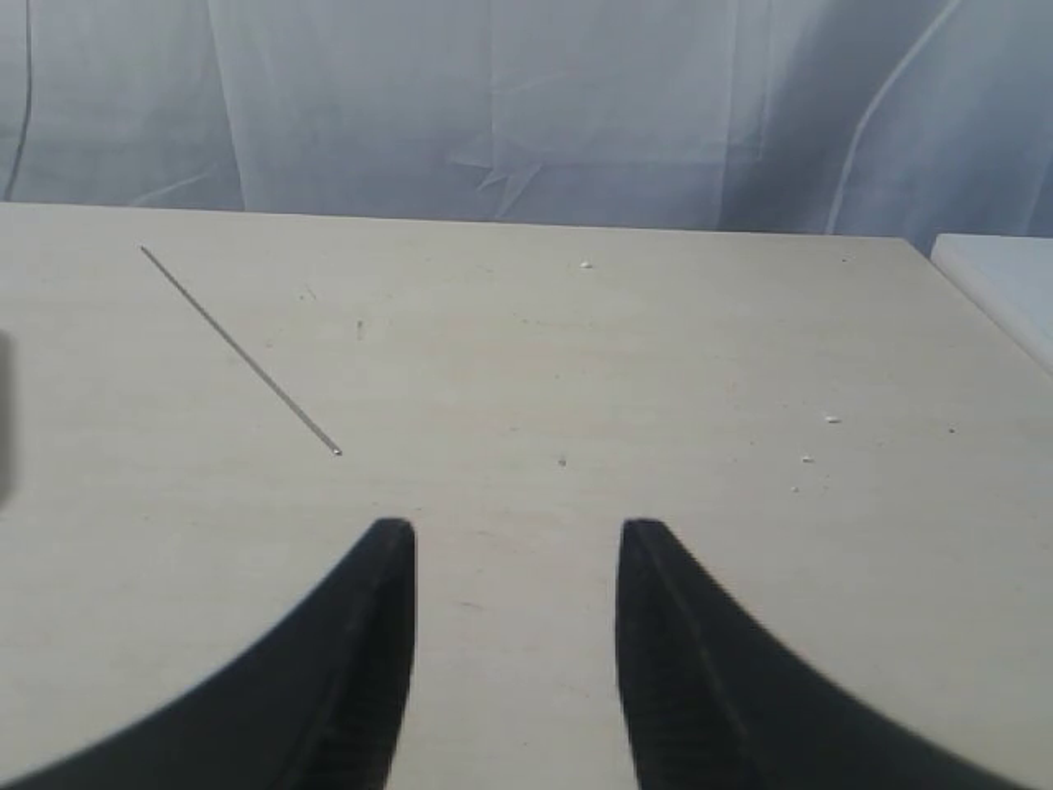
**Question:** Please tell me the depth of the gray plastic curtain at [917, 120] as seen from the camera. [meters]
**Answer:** 0.734

